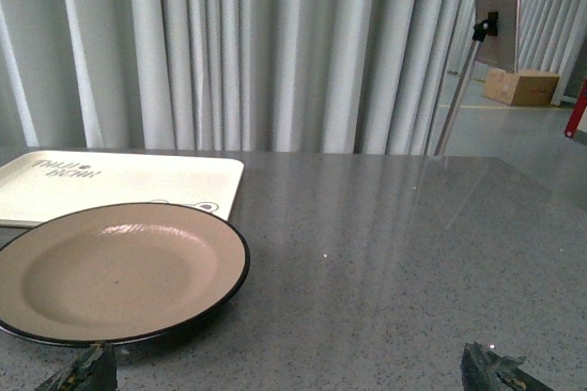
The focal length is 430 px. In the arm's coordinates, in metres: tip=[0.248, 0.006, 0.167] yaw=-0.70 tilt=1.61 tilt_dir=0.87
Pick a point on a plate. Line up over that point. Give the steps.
Plate: pixel (120, 272)
Where the gripper would land: below the picture
Gap right in the picture ≈ -0.130 m
Gap up in the picture ≈ 0.272 m
Picture right, in the arm's axes = (cos(yaw), sin(yaw)) = (cos(-0.70), sin(-0.70)) = (0.765, -0.644)
Picture up, in the arm's axes = (-sin(yaw), cos(yaw)) = (0.644, 0.765)
Move = gap right × picture right + gap up × picture up = -0.130 × (0.765, -0.644) + 0.272 × (0.644, 0.765) = (0.076, 0.292) m
Goal = tip + move = (0.248, 0.006) + (0.076, 0.292) = (0.324, 0.298) m
Length of the move = √(0.076² + 0.292²) = 0.302 m
Already lined up (within 0.02 m)? 0.302 ≥ 0.02, so no
